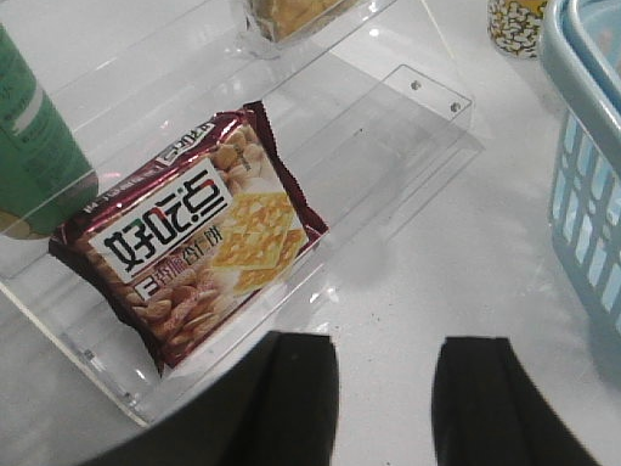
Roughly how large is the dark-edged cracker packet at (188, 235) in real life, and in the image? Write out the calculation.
Actual size ≈ 13.6 cm
Edge pixels: (109, 303), (280, 159)
Apparent size = sqrt((280 - 109)^2 + (303 - 159)^2) = 224 px
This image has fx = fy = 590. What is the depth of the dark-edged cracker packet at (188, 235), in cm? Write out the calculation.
Depth = focal length * actual size / apparent size = 590 * 13.6 / 224 = 35.8 cm
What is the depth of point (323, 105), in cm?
55.3
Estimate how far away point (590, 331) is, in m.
0.414
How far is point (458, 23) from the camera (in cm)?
61.2
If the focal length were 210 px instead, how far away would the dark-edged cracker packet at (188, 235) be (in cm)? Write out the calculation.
Depth = focal length * actual size / apparent size = 210 * 13.6 / 224 = 12.8 cm
